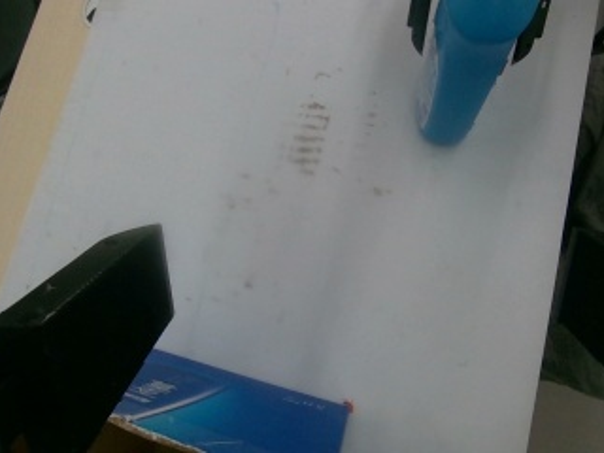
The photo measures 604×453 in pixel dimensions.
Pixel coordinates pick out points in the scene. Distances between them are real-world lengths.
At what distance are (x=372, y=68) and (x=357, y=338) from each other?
0.835 ft

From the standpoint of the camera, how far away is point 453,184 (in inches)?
14.28

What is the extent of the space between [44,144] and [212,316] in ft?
0.890

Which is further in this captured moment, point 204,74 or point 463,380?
point 204,74

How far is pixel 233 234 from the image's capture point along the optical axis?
0.387 metres

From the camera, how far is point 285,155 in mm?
393

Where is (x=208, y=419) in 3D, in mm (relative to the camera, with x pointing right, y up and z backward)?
(-54, -112, -238)

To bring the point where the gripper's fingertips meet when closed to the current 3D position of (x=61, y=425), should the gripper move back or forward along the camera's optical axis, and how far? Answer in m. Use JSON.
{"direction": "back", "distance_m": 0.049}

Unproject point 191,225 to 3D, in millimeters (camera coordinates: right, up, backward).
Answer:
(-104, 1, -396)

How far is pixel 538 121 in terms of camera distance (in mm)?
360

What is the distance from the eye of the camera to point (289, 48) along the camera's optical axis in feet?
1.351

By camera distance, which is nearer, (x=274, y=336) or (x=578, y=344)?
(x=274, y=336)

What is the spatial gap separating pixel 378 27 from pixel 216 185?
0.732 ft

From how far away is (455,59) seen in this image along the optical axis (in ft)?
0.814

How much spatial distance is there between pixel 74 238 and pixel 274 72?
257 millimetres

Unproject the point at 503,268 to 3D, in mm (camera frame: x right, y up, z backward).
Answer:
(173, -37, -344)

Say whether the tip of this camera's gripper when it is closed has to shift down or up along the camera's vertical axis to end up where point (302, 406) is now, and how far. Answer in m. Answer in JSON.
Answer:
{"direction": "down", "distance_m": 0.131}

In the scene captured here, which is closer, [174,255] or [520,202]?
[520,202]

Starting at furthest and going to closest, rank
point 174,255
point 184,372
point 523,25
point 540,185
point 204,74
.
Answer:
point 204,74
point 174,255
point 540,185
point 184,372
point 523,25

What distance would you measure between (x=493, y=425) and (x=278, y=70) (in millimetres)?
374

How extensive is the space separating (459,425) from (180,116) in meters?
0.383

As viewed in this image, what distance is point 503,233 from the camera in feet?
1.145

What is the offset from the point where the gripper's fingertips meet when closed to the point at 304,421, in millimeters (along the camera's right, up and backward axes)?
(-13, -126, -166)

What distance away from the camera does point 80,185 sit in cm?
42.2

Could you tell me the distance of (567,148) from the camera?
1.156 feet

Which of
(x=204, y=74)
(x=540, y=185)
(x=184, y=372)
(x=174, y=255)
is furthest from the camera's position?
(x=204, y=74)

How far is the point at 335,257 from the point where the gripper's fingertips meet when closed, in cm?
25.7
